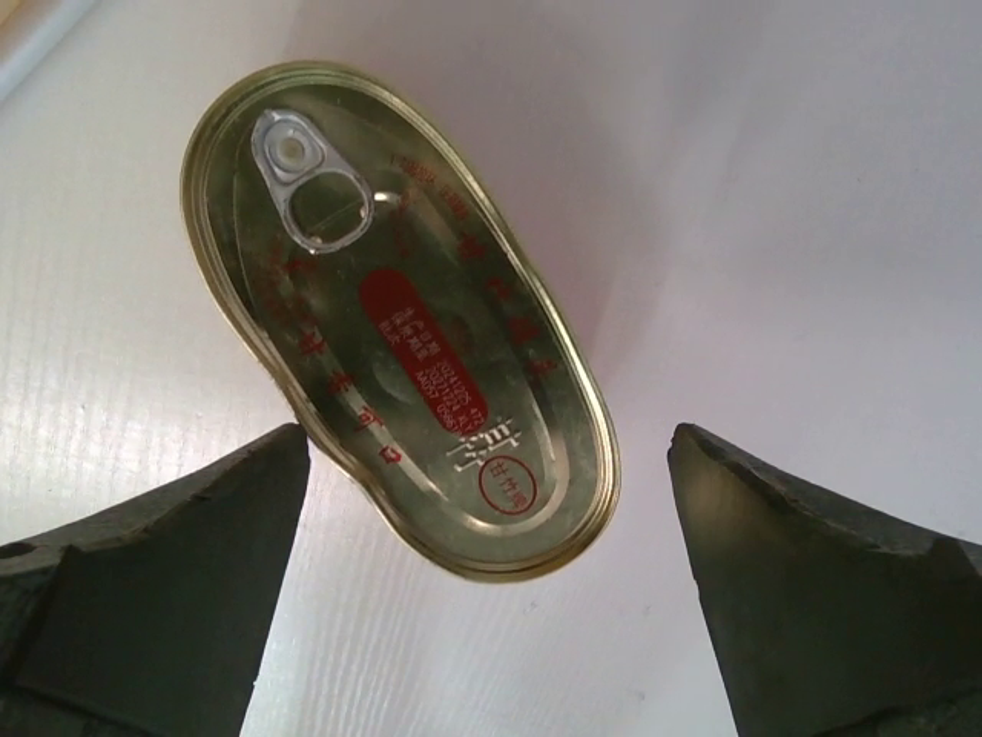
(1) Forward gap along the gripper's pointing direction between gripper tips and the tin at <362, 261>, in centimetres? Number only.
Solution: 3.2
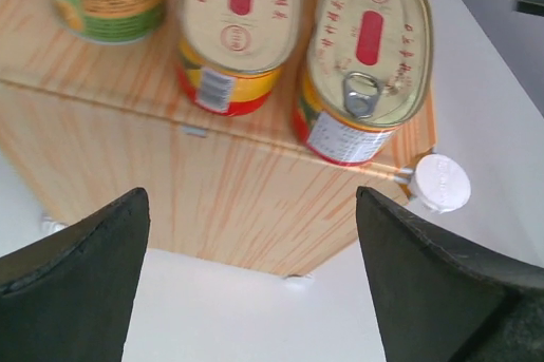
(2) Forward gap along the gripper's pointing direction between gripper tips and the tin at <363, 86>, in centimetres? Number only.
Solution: 8.5
